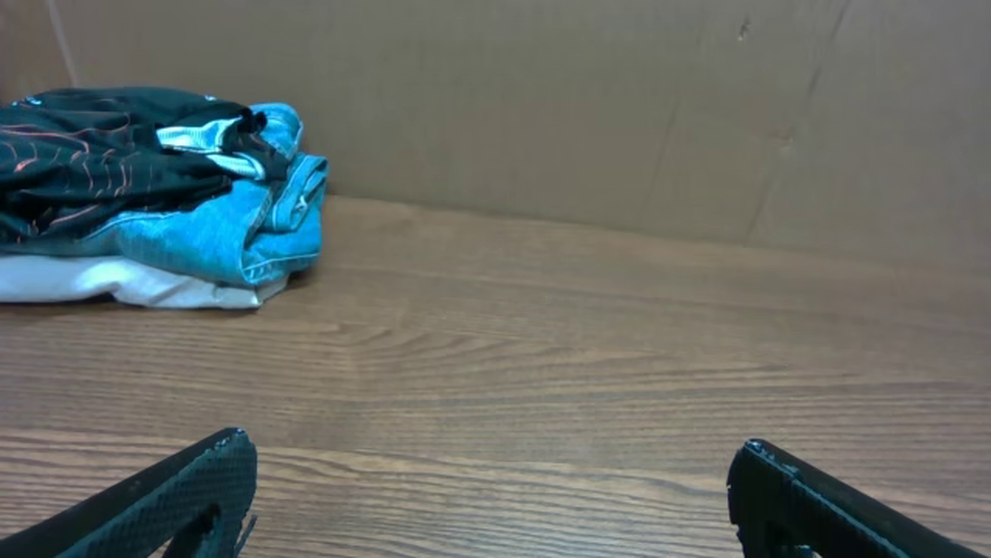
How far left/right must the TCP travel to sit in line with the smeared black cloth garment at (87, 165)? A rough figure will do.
Left: 282 mm.
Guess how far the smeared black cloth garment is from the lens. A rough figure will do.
343 mm.
